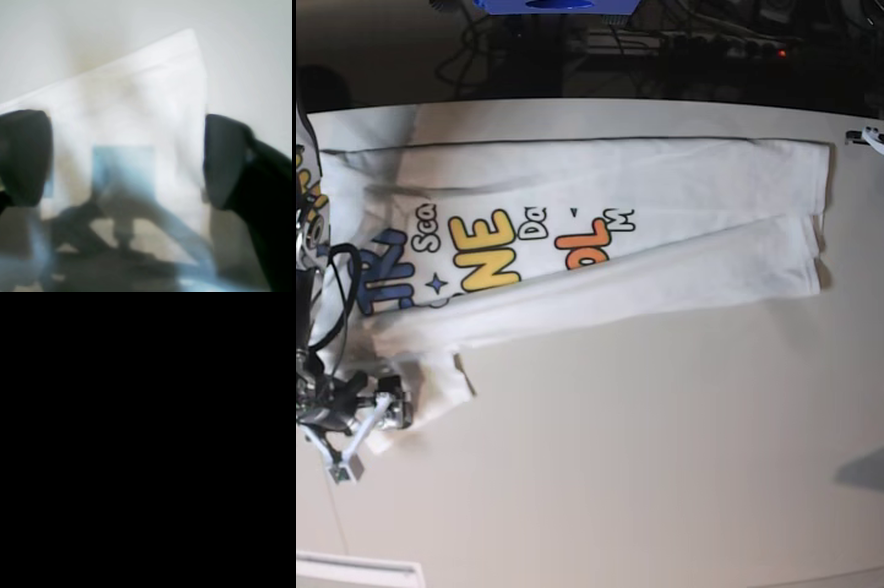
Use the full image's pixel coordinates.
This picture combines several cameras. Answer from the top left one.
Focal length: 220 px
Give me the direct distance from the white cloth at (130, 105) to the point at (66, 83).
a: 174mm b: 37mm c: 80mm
b
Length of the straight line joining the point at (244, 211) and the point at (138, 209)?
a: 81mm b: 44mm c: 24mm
b
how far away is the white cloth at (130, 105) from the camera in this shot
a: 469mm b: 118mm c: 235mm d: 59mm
b
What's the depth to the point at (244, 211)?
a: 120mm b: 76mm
b
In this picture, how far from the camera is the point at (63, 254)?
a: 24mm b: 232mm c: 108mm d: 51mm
c
